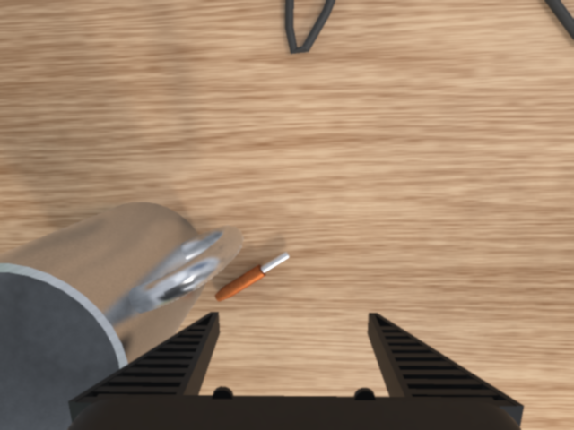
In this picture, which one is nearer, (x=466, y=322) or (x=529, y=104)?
(x=529, y=104)

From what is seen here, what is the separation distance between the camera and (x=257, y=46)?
17.4 cm

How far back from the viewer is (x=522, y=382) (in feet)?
0.691

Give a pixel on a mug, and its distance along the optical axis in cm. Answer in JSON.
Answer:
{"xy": [106, 283], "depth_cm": 11.8}

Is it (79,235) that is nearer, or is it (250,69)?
(79,235)

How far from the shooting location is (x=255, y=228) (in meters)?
0.197

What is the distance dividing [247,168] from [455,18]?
12.5 cm

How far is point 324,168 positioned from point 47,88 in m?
0.153

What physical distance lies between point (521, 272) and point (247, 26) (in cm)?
19.7

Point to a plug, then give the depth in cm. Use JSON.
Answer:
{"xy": [248, 278], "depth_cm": 19.6}

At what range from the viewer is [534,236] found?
0.189 m

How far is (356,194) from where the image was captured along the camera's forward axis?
18.9cm

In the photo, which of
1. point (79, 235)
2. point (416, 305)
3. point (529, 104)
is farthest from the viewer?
point (416, 305)

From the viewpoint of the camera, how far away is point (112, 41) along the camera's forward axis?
0.178 meters

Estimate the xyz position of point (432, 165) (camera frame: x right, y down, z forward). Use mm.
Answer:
(77, -26, 183)

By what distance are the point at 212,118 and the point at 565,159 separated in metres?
0.184

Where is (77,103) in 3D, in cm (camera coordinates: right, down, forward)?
(-11.2, -6.0, 18.6)

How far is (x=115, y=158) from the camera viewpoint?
0.192m

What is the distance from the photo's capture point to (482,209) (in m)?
0.187
